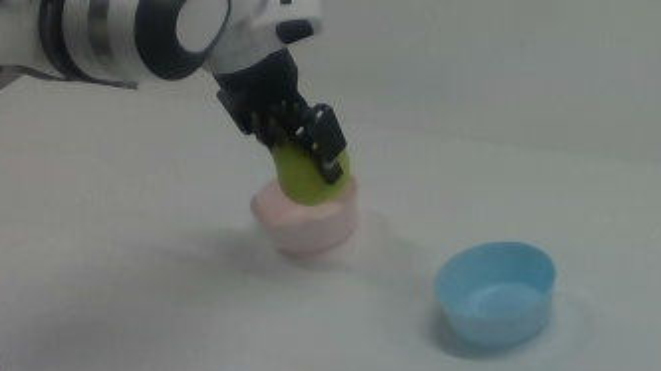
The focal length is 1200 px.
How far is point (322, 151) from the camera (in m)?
1.190
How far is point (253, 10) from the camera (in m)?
1.088
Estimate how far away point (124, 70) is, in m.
0.998
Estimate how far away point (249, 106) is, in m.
1.153
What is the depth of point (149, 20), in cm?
97.1
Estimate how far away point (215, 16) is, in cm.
102.0
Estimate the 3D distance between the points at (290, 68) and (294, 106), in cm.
3.8
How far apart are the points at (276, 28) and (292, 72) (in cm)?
7.2
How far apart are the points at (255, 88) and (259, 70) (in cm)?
2.0
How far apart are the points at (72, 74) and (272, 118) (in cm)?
20.9
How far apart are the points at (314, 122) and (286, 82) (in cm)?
4.6
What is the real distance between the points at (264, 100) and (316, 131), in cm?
5.7
